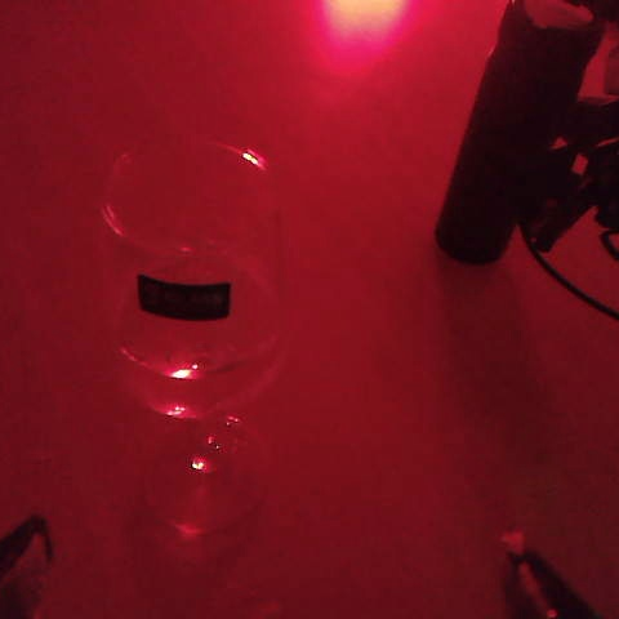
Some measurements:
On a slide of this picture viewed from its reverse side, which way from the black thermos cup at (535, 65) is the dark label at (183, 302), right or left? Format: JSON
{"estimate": "right"}

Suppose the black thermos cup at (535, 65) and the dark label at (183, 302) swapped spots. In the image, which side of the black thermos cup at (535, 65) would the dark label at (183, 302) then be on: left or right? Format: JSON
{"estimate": "right"}

